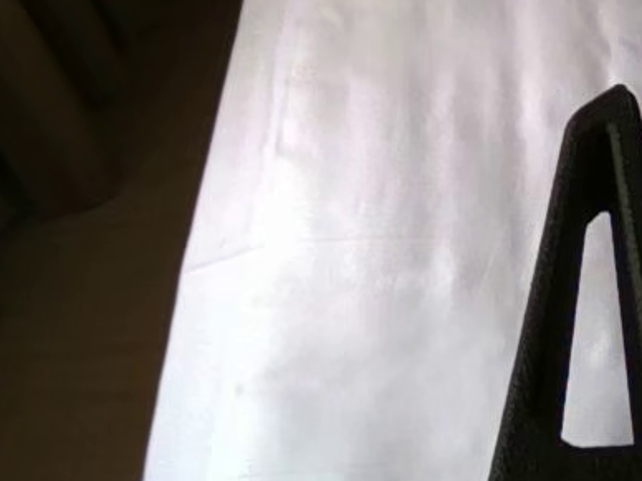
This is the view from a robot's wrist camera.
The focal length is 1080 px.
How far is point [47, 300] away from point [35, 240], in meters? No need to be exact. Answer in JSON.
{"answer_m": 0.1}
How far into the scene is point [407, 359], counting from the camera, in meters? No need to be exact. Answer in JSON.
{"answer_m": 0.6}
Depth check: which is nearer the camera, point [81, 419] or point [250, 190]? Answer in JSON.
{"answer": "point [250, 190]"}
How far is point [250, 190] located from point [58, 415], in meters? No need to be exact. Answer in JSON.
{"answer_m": 0.7}
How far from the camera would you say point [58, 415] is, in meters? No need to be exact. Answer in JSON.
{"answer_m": 1.4}
